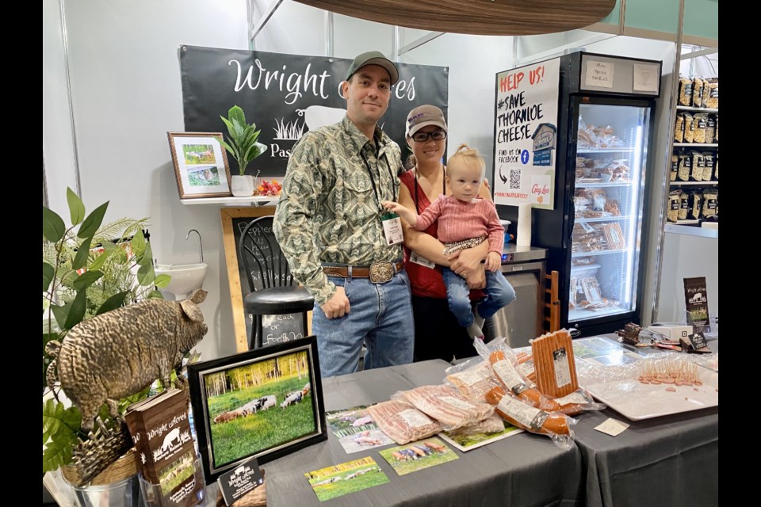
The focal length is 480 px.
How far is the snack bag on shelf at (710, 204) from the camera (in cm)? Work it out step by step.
Edge pixels: (709, 188), (709, 219)
Physical size ≈ 30.3 cm
Size in the image = 219 - 188 = 31 px
Depth = focal length * physical size / size in the image = 480 * 30.3 / 31 = 469.2 cm
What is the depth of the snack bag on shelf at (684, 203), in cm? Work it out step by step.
Edge pixels: (685, 191), (682, 220)
Physical size ≈ 27.5 cm
Size in the image = sqrt((685 - 682)^2 + (220 - 191)^2) = 29 px
Depth = focal length * physical size / size in the image = 480 * 27.5 / 29 = 455.2 cm
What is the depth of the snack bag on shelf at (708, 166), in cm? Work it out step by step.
Edge pixels: (708, 152), (708, 181)
Physical size ≈ 28.1 cm
Size in the image = 181 - 152 = 29 px
Depth = focal length * physical size / size in the image = 480 * 28.1 / 29 = 465.1 cm
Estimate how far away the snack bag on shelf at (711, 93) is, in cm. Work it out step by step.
Edge pixels: (710, 78), (710, 108)
Physical size ≈ 28.0 cm
Size in the image = 108 - 78 = 30 px
Depth = focal length * physical size / size in the image = 480 * 28.0 / 30 = 448.0 cm
